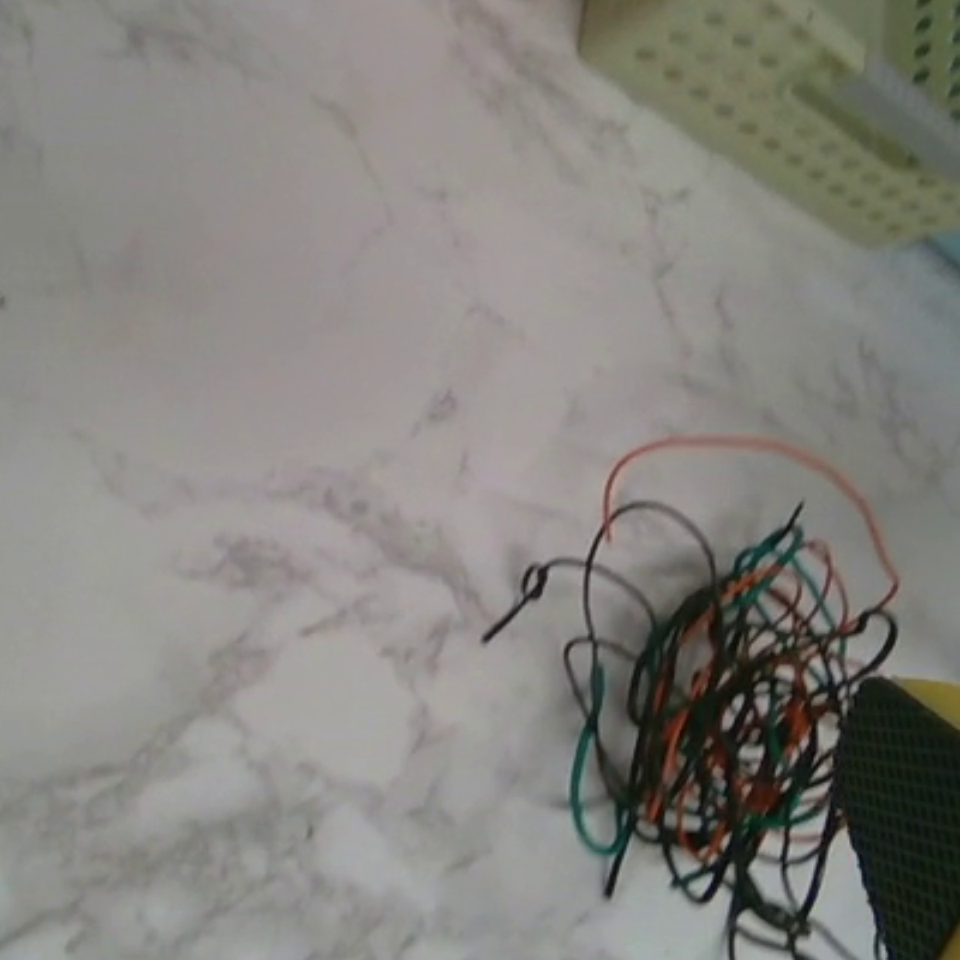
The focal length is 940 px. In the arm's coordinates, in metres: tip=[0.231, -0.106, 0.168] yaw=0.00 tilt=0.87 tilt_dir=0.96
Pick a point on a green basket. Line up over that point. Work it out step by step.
Green basket: pixel (747, 63)
Spot straight below the gripper: (30, 639)
Offset right in the picture ~ 0.217 m
Offset up in the picture ~ 0.196 m
Picture right, in the arm's axes = (cos(yaw), sin(yaw)) = (cos(0.00), sin(0.00)) = (1.000, 0.000)
Picture up, in the arm's axes = (-sin(yaw), cos(yaw)) = (0.000, 1.000)
Move = offset right * picture right + offset up * picture up = 0.217 * (1.000, 0.000) + 0.196 * (0.000, 1.000) = (0.217, 0.196) m
Goal = tip + move = (0.231, -0.106) + (0.217, 0.196) = (0.448, 0.090) m
Distance to move = sqrt(0.217**2 + 0.196**2) = 0.292 m
Lined up before moving (within 0.02 m)? 0.292 >= 0.02, so no
